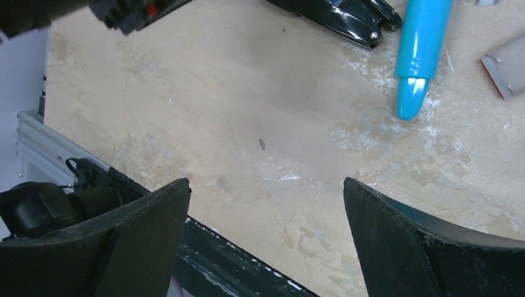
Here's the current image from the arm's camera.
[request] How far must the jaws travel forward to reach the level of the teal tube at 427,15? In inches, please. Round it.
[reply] Approx. 5 in
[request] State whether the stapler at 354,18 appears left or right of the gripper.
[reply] Right
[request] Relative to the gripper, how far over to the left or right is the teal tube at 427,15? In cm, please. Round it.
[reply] 13 cm to the right
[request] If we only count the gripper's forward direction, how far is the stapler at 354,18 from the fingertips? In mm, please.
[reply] Approx. 168 mm
